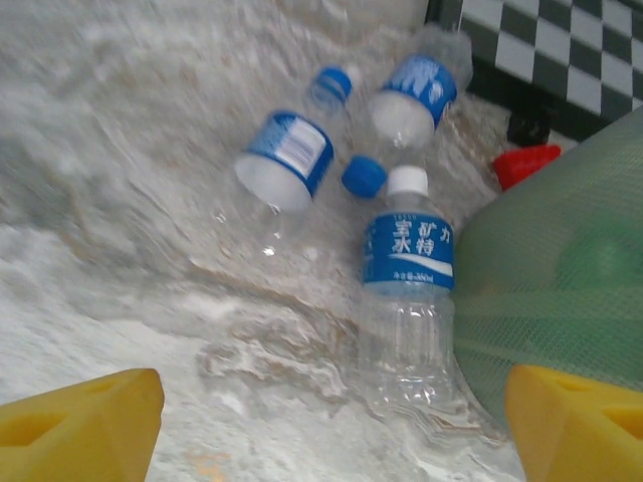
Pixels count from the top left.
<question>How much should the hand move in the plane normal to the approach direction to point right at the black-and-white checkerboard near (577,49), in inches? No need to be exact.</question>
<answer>Move 10 in right and 3 in up.</answer>
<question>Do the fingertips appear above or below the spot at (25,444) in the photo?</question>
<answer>In the photo, the fingertips are above the spot at (25,444).</answer>
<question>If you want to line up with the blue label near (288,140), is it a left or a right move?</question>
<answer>Looks like left.</answer>
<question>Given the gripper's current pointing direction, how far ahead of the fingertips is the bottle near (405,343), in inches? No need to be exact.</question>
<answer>5 in or so.</answer>
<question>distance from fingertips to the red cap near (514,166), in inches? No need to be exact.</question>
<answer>About 13 in straight-line.</answer>
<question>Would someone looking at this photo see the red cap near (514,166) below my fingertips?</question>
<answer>No.</answer>
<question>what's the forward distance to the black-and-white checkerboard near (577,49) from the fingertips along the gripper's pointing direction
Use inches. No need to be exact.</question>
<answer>Roughly 14 in ahead of the tips.</answer>
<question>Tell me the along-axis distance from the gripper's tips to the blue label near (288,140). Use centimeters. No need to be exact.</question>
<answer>Looks like 19 cm.</answer>
